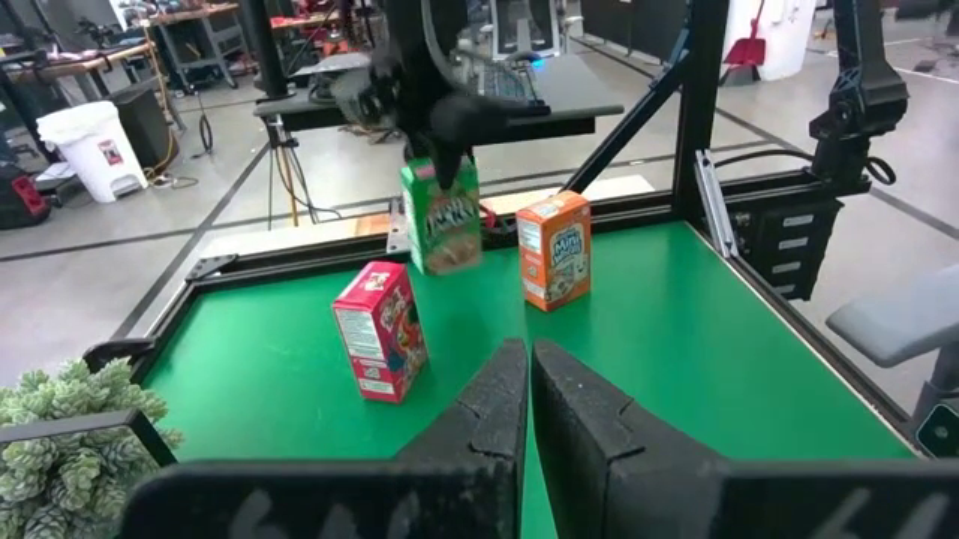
To lose sight of the plant at <71, 473> as quickly as possible by panning, which way should the camera go, right or left? Return JSON. Answer: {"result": "right"}
Which vertical edge of the picture, left or right, is furthest from the plant at <71, 473>? Return JSON. Answer: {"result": "right"}
